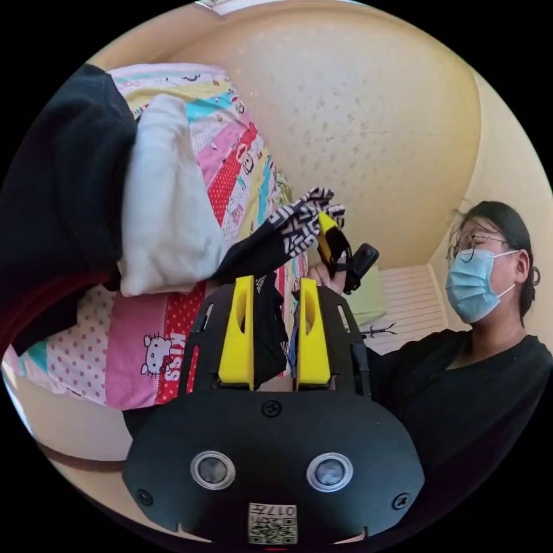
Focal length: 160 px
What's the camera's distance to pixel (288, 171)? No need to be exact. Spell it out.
One thousand two hundred seventy-seven millimetres.

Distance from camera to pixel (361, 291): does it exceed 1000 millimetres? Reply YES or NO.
YES.

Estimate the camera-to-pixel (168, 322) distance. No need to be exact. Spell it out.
Two hundred ninety-one millimetres.

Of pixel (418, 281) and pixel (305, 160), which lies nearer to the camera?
Pixel (305, 160).

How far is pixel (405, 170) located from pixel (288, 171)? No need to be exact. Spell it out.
One thousand one hundred fifty-six millimetres.

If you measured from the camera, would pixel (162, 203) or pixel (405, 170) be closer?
Pixel (162, 203).

